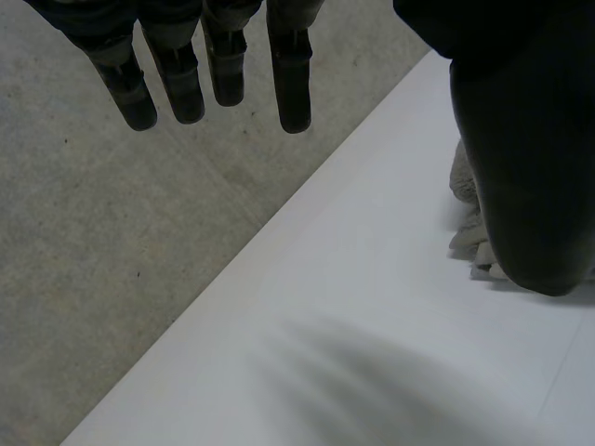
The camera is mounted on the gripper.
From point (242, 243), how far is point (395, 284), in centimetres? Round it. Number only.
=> 40
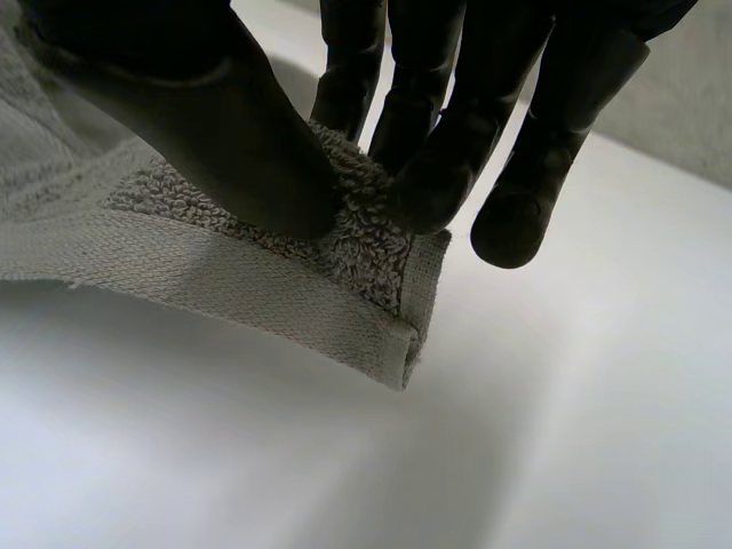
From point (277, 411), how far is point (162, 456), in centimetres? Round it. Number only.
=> 5
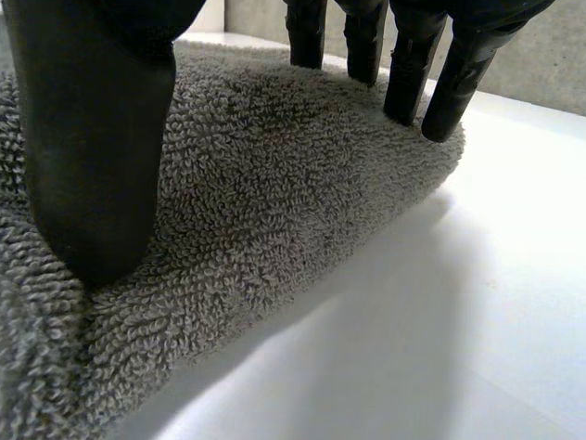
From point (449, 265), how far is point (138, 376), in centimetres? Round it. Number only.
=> 14
